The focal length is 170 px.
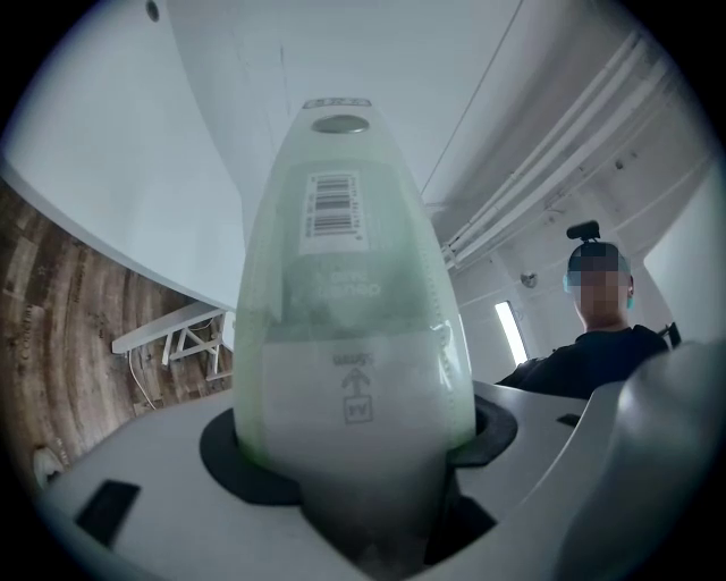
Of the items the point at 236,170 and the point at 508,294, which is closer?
the point at 236,170

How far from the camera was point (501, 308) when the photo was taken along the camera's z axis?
154.8 centimetres

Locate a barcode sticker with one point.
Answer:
[334,211]

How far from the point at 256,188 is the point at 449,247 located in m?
1.957

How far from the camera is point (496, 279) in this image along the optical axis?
6.818 feet

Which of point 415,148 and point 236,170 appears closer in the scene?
point 236,170

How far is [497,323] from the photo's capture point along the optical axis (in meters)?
2.076

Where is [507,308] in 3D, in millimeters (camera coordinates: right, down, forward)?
(1516, 190, 1488)

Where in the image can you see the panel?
(346, 328)

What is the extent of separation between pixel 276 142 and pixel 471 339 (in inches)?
125.94

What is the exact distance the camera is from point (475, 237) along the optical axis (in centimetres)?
158.1

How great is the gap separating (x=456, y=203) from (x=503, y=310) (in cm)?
128.9

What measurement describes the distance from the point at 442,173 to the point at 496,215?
2.000 ft

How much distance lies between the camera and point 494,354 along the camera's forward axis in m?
2.111

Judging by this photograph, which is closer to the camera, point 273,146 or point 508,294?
point 273,146

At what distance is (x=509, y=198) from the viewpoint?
1.038m

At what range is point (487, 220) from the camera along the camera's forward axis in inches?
52.06

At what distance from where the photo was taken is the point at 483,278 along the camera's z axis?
2.257 m

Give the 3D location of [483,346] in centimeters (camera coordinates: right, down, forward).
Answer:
(185.3, 87.5, 225.6)
